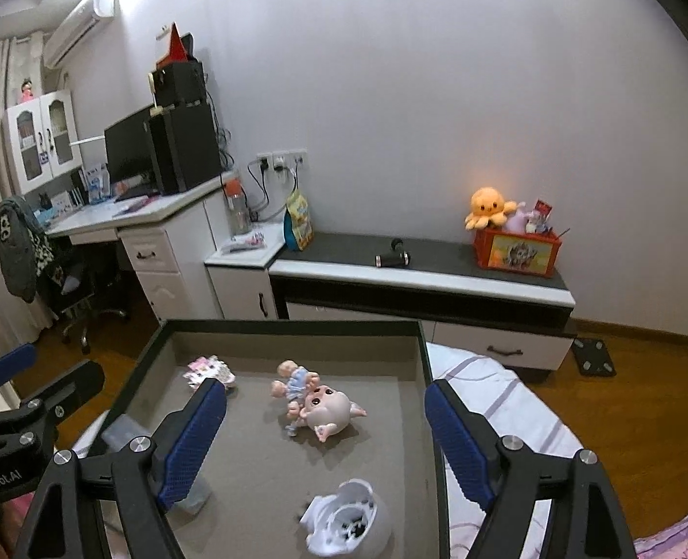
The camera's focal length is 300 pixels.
how far away is the spot at pixel x=440, y=183 from the camera in this shot
Roughly is fine. 114 centimeters.
The spot at pixel x=338, y=405 — depth? Roughly is fine. 22 centimeters.
How far does the spot at pixel x=265, y=313 lie from the point of view of this shot? Roughly is fine. 123 centimeters.
So how far away from us is the spot at pixel x=447, y=158 in this picture? Roughly is fine. 109 centimeters.
Let me check the distance from the spot at pixel x=382, y=470 to the spot at pixel x=265, y=313. Roughly is fine. 109 centimeters.
How much distance separates the camera from the spot at pixel x=382, y=470? Roughly is fine. 21 centimeters.
Give me the depth of the spot at pixel x=567, y=203. Roughly is fine. 101 centimeters.
